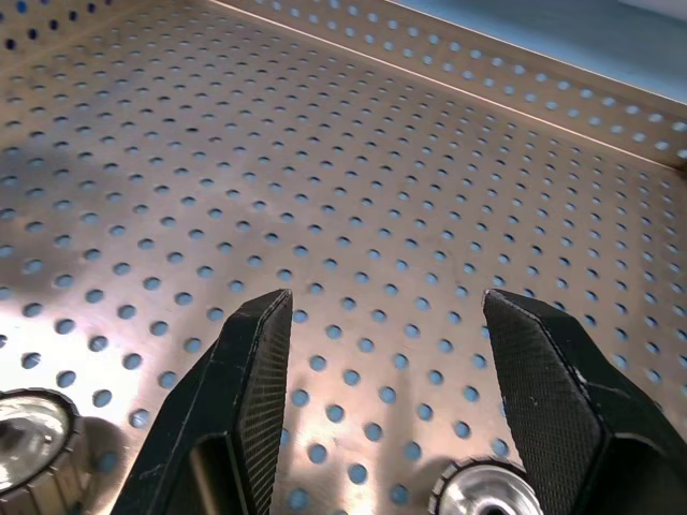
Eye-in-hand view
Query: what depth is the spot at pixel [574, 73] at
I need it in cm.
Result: 28.3 centimeters
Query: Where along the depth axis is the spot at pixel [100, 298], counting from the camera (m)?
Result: 0.169 meters
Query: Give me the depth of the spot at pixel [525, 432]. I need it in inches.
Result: 3.1 inches
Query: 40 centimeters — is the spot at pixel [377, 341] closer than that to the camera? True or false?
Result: true
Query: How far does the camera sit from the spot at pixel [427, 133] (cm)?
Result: 26.4 centimeters
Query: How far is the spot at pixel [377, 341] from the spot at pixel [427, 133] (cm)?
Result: 14.8 centimeters
